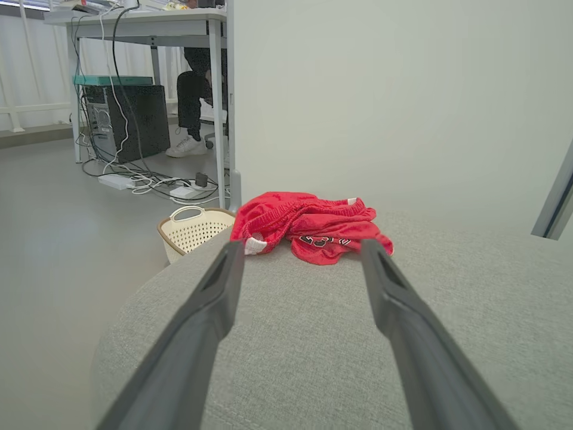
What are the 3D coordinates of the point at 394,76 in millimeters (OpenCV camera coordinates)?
(290, -371, 775)

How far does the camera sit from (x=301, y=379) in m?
0.229

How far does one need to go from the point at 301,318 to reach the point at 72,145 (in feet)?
8.647

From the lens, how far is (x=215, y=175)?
179.7 centimetres

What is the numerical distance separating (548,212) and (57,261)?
151.0 centimetres

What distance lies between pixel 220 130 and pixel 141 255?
0.566m

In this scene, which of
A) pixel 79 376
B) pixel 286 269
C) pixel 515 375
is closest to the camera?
pixel 515 375

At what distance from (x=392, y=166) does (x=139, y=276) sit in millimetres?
861

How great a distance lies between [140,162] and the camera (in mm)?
1902

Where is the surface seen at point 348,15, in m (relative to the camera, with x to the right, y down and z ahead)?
(0.164, -0.530, 0.781)

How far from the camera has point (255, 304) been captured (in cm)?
29.8

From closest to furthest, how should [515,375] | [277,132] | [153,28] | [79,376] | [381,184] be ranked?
[515,375] → [79,376] → [381,184] → [277,132] → [153,28]

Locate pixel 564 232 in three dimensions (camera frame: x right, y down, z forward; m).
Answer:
(0.720, 0.044, 0.688)

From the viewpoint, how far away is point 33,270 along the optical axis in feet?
3.222

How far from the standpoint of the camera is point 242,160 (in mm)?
1105

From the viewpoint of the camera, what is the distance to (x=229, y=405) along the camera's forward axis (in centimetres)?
21.6

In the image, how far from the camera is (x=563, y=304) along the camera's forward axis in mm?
284

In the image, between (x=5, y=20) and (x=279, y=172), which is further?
(x=5, y=20)

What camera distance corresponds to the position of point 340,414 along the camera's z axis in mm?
205

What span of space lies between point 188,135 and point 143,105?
388 mm

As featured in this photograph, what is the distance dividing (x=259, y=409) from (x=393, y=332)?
0.184 m

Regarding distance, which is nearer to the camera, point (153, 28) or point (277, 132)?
point (277, 132)

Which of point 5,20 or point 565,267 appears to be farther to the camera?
point 5,20
